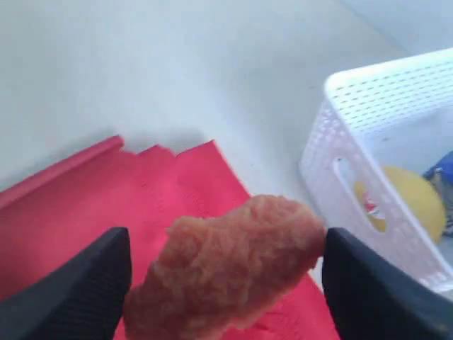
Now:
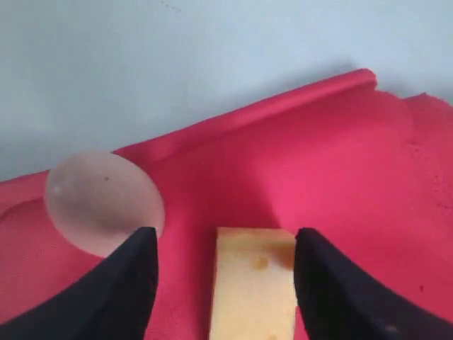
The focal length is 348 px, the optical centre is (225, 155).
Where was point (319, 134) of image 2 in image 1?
[71, 194]
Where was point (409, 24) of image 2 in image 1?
[156, 96]
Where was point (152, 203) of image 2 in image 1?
out of view
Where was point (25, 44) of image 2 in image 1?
out of view
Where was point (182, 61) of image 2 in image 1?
out of view
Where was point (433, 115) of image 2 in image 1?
[157, 162]
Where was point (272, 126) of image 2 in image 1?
[34, 196]
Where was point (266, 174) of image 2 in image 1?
[25, 236]
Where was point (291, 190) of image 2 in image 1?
[46, 244]
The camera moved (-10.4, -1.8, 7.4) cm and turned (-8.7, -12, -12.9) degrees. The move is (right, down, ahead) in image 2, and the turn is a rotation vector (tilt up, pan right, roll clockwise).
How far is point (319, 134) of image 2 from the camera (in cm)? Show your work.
In image 1: (71, 194)
Lens distortion: small
Corrected for the turn = (71, 194) rotated by (8.7, 12, 12.9) degrees = (153, 115)
Shift in x = 153 − 319 = -166 px
Pixels from centre = 153 − 225 = -72 px
Depth = (focal length × move right − pixels from centre × move ahead) / shift = (348 × (-10.4) − (-72) × 7.4) / (-166) = (-3619.2 − (-532.8)) / (-166) = -3086.4 / (-166) = 18.6 cm
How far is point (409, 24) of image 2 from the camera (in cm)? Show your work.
In image 1: (156, 96)
Lens distortion: small
Corrected for the turn = (156, 96) rotated by (8.7, 12, 12.9) degrees = (249, 35)
Shift in x = 249 − 409 = -160 px
Pixels from centre = 249 − 225 = 24 px
Depth = (focal length × move right − pixels from centre × move ahead) / shift = (348 × (-10.4) − 24 × 7.4) / (-160) = (-3619.2 − 177.6) / (-160) = -3796.8 / (-160) = 23.7 cm
